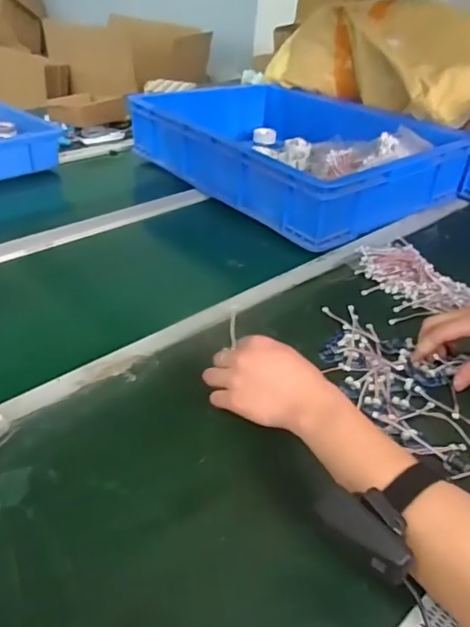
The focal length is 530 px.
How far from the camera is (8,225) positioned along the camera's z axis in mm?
1127

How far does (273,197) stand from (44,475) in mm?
598

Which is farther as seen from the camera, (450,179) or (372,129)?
(372,129)

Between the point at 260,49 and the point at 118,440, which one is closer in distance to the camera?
the point at 118,440

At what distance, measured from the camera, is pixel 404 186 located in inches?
36.95

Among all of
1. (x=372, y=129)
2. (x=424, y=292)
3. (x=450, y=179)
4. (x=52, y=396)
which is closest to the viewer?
(x=52, y=396)

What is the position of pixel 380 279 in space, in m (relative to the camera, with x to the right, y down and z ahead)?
(0.214, -0.048, 0.793)

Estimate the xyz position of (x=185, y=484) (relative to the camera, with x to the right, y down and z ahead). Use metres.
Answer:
(-0.045, 0.156, 0.467)

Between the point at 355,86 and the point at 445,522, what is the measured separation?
1.115 metres

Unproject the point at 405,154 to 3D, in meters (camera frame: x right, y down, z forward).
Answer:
(0.280, -0.260, 0.905)

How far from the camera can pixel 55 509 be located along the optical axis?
42.4 centimetres

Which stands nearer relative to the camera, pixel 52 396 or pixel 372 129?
pixel 52 396

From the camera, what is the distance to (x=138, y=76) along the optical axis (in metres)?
2.266

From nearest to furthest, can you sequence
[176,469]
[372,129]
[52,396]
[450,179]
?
1. [176,469]
2. [52,396]
3. [450,179]
4. [372,129]

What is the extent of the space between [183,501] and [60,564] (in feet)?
0.374

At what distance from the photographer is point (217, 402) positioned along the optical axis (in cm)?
51.9

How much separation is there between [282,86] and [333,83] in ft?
0.402

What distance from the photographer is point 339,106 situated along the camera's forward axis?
1262 millimetres

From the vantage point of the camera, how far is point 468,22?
1.113m

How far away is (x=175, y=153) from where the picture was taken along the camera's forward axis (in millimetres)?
1097

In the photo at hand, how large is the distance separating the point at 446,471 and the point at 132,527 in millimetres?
301

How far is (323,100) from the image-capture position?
1.279 m

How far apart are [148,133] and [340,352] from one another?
2.342ft
